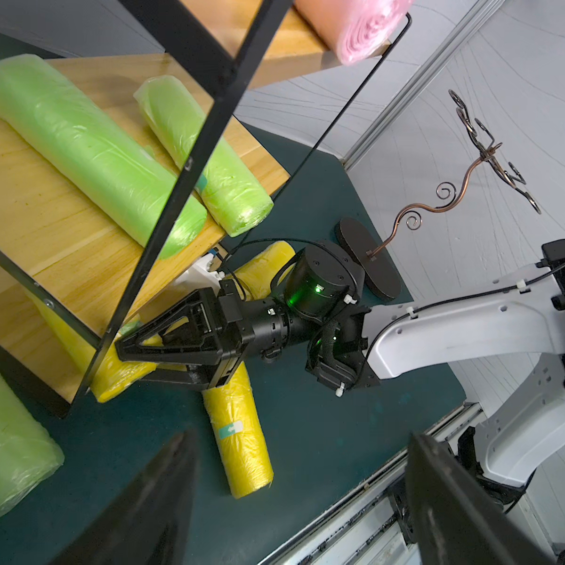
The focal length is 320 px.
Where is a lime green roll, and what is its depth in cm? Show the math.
Location: (31, 95)
Opposite edges: (57, 168), (106, 115)
Size in pixels = √((106 - 57)² + (168 - 115)²) = 72 px
Real size ≈ 4.6 cm
Depth = focal length × real size / size in pixels = 320 × 4.6 / 72 = 20.4 cm
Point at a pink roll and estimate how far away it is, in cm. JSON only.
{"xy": [354, 24], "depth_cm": 12.9}
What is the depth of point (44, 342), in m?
0.30
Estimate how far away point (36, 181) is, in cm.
20.5
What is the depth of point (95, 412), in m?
0.31
